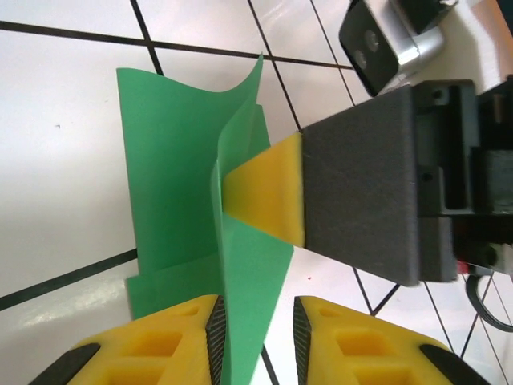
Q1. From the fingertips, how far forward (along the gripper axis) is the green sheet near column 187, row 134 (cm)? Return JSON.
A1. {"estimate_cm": 9.2}

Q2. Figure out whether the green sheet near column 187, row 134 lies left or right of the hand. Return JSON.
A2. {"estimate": "left"}

